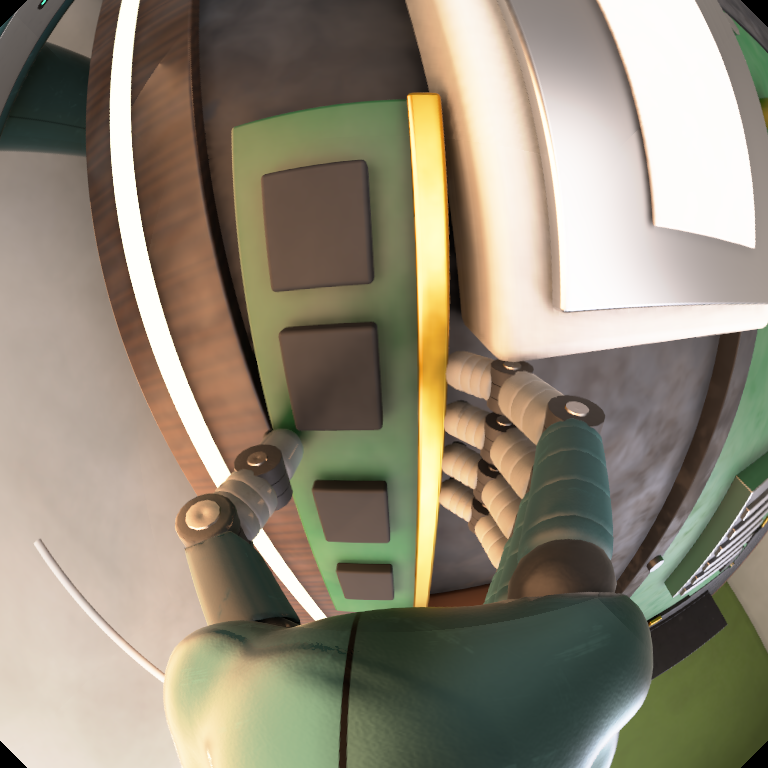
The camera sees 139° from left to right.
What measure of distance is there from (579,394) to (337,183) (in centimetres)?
17.3

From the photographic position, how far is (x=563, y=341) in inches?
3.82

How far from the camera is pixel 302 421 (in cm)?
13.0

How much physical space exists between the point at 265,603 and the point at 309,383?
0.082m

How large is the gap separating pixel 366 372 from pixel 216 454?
112 mm

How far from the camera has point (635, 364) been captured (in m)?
0.161

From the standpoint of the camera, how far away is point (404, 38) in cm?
8.6

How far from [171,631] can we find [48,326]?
0.966 metres

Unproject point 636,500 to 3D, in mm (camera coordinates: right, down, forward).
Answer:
(242, 112, 221)

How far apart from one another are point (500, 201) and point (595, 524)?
87 millimetres

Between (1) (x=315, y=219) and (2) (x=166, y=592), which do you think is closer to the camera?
(1) (x=315, y=219)

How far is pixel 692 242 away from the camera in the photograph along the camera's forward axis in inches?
2.78

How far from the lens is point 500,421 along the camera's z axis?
115 millimetres

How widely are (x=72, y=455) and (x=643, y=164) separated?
1.012 metres

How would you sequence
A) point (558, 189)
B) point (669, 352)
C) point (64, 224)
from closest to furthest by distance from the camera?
point (558, 189) < point (669, 352) < point (64, 224)

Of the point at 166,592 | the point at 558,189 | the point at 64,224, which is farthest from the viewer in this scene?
the point at 166,592

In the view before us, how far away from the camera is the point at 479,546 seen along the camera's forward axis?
0.228 meters

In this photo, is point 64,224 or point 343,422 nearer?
point 343,422

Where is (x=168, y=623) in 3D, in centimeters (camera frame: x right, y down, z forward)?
(-68.6, 76.3, 63.1)

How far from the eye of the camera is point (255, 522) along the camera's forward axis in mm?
97

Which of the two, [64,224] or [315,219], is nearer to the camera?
[315,219]

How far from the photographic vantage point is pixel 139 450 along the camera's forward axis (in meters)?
0.769

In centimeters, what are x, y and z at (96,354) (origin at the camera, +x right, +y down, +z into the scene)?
(-82.1, -8.4, 63.6)
